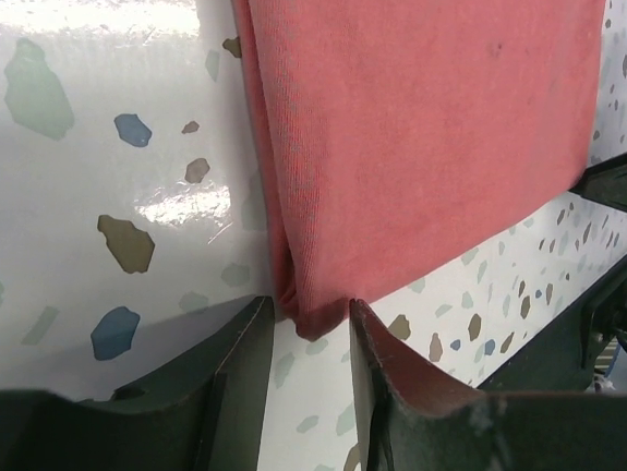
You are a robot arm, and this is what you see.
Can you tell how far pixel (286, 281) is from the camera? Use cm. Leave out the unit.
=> 14.9
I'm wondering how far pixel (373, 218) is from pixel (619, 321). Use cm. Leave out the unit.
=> 40.1
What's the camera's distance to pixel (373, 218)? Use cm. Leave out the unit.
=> 15.7
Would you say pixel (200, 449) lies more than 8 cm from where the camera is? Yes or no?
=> No
